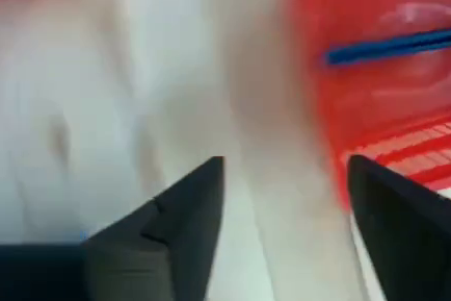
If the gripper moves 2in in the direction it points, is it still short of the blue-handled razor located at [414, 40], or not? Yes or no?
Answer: Yes.
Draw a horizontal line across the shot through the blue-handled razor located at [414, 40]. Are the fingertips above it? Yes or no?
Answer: No.
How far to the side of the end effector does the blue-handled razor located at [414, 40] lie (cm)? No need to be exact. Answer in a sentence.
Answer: The left/right gap between the gripper fingers and the blue-handled razor located at [414, 40] measures 8cm right.
